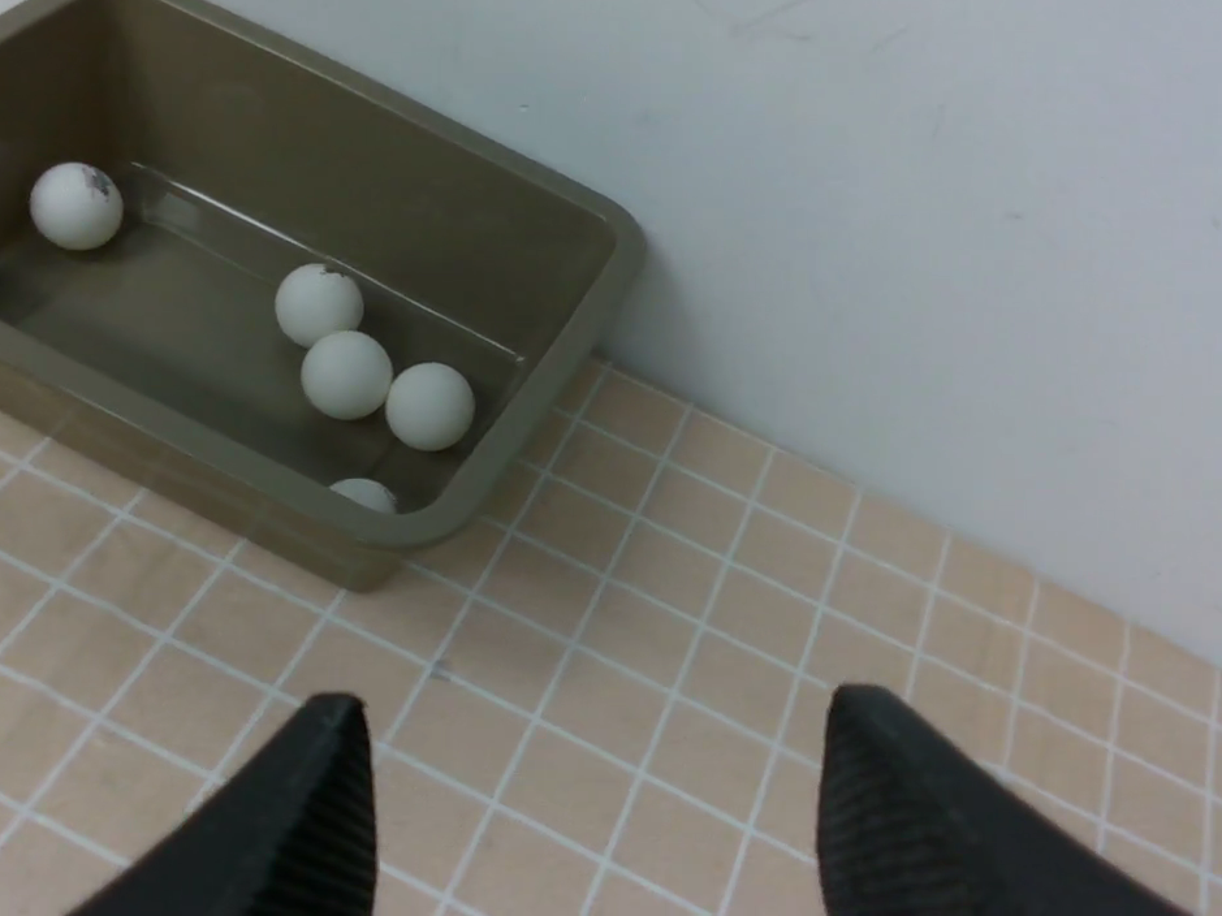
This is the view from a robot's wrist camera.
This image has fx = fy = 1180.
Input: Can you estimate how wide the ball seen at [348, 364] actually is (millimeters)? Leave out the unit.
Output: 40
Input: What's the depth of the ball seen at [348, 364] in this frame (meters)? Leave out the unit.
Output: 0.532
